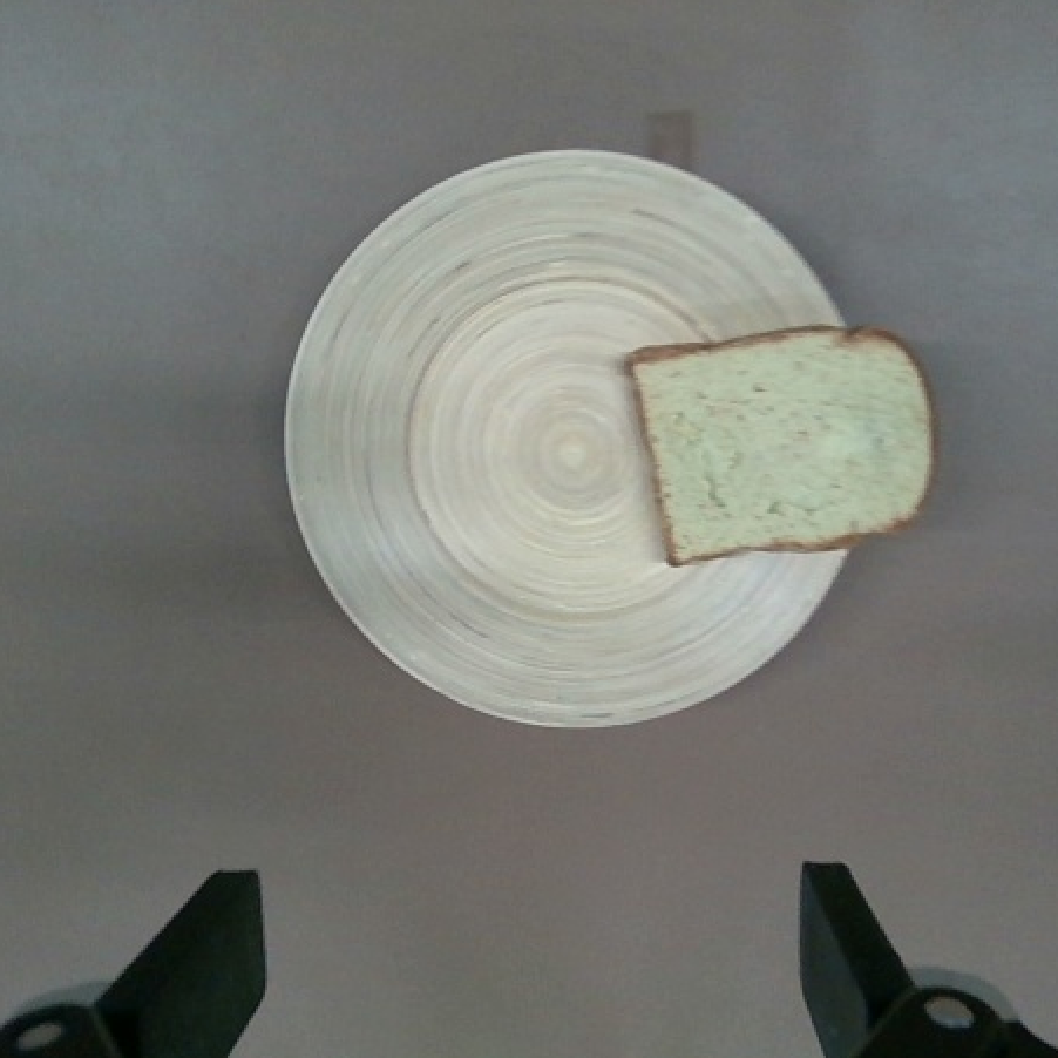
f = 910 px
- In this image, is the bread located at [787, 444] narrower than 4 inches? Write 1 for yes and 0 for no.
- 0
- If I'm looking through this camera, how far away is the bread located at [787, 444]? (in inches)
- 17.7 inches or so.
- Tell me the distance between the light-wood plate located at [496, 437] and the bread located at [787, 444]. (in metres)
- Somewhere around 0.158 metres.
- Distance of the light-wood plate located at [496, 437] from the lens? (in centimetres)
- It's about 50.0 centimetres away.
